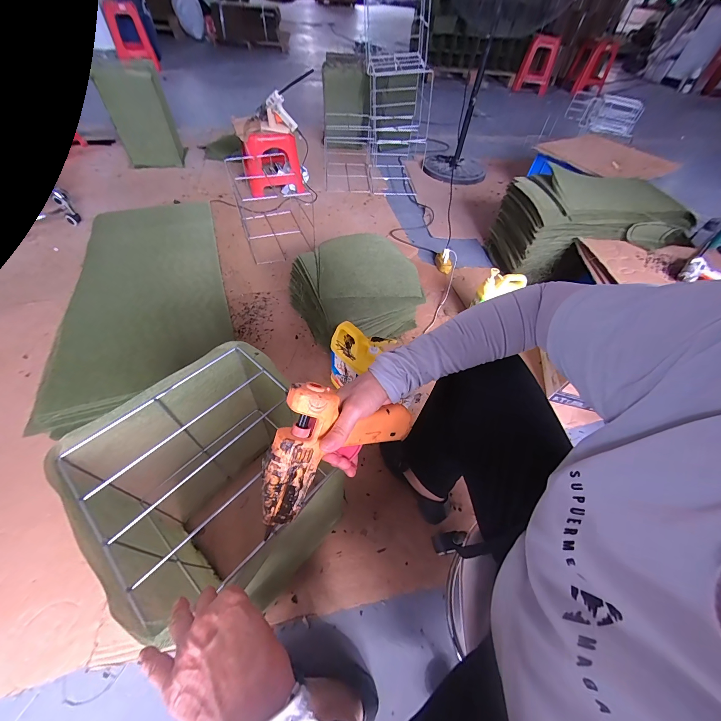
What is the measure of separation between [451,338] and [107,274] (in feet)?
4.481

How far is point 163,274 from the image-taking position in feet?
3.914

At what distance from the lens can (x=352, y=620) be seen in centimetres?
63.1

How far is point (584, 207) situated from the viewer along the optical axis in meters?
1.086

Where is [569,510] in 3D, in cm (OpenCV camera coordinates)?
(18.5, 13.3, 27.0)

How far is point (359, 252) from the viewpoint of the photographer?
102.5cm

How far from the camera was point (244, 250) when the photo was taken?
54.10 inches

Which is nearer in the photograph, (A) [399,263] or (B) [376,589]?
(B) [376,589]

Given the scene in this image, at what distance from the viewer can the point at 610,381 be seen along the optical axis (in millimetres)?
278

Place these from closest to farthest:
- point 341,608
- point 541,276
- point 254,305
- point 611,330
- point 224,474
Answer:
1. point 611,330
2. point 341,608
3. point 224,474
4. point 254,305
5. point 541,276

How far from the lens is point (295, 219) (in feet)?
5.041

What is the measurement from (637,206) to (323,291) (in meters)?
1.203

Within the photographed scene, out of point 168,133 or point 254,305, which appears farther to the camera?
point 168,133

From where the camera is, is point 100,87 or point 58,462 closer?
point 58,462

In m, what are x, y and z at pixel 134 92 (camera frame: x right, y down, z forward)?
(-1.115, -1.322, 1.505)

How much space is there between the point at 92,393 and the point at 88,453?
54.7 centimetres

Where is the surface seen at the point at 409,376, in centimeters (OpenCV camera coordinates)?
(5.8, 1.9, 36.0)

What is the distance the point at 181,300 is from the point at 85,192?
40.92 inches

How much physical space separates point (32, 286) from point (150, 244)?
1.382 ft

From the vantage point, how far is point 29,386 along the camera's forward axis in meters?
0.906

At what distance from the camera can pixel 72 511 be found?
1.139 ft

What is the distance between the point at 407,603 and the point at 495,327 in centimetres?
62.6

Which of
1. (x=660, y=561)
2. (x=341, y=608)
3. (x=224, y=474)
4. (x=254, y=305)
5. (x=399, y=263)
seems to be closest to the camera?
(x=660, y=561)
